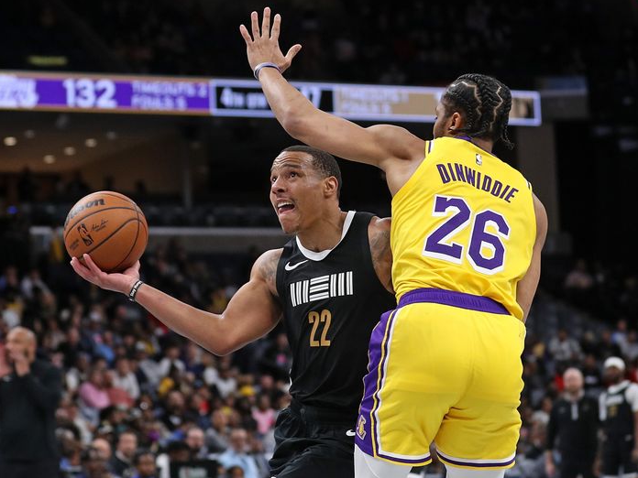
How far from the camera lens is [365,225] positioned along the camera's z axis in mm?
4691

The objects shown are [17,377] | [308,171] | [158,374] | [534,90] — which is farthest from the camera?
[534,90]

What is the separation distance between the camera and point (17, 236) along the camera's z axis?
1946 centimetres

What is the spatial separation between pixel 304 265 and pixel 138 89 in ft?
46.3

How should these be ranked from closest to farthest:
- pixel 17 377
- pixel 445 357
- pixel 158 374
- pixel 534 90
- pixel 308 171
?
pixel 445 357
pixel 308 171
pixel 17 377
pixel 158 374
pixel 534 90

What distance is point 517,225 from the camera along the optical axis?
4.04 metres

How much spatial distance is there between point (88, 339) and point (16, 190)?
1389 cm

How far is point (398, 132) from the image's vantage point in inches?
158

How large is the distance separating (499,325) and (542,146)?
23211mm

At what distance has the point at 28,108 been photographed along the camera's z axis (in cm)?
1743

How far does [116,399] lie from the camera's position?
13.9 m

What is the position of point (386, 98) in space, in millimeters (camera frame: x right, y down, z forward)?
(1147, -2394, 19376)

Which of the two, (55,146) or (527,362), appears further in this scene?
(55,146)

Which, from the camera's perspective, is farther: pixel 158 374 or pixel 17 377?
pixel 158 374

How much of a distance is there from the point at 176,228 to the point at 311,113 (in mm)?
19350

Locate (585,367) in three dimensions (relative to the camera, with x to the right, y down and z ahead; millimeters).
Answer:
(4159, 2011, 17772)

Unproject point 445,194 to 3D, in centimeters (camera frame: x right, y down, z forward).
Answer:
(44, -15, 395)

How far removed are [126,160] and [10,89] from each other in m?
10.0

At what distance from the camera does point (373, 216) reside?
4.77 m

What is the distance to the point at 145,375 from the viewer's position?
49.7 ft

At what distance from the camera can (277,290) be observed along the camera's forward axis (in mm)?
4742

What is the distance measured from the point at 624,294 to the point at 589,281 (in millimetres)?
746

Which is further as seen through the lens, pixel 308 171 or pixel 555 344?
pixel 555 344
